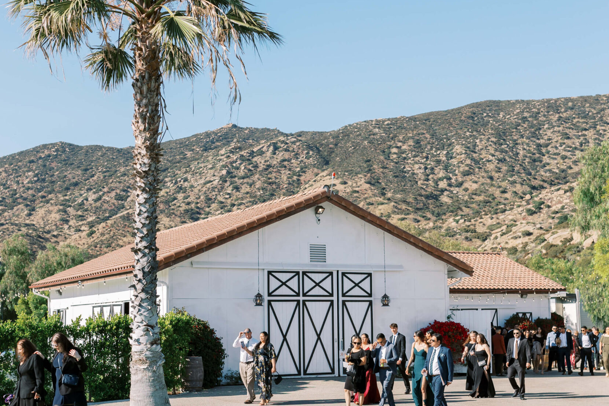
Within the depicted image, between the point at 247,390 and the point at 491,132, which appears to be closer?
the point at 247,390

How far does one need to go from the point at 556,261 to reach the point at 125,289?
37729mm

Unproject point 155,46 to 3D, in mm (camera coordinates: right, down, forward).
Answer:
(-2473, -2604, 12803)

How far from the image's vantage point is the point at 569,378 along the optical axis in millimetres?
23862

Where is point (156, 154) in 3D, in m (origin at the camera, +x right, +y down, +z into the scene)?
(-2.45, -0.80, 12.77)

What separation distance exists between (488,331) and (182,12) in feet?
64.8

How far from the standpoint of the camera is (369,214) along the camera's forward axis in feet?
77.5

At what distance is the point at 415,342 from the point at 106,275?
1159 cm

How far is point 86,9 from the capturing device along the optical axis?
494 inches

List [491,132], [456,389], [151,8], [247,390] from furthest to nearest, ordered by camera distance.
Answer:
[491,132] > [456,389] > [247,390] > [151,8]

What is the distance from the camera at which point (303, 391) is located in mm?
19101

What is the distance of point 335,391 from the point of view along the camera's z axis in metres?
19.1

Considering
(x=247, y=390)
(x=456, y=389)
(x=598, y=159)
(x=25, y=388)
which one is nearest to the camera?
(x=25, y=388)

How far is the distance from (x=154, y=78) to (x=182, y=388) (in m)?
8.94

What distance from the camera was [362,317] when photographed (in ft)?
77.4

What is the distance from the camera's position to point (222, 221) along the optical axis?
27.0 metres

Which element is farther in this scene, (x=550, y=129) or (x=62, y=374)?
(x=550, y=129)

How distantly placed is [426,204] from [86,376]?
5278cm

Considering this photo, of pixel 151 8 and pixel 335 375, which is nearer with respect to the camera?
pixel 151 8

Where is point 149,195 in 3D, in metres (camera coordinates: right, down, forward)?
(-2.54, -0.12, 12.59)

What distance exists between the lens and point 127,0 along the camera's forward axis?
1291 centimetres

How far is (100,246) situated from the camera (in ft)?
203

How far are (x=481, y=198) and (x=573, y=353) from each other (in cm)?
4282
